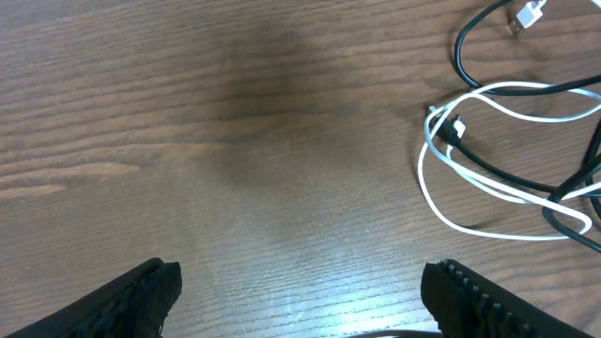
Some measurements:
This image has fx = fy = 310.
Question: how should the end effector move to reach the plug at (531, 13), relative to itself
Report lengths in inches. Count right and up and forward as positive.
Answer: (+7.1, +3.1, +7.8)

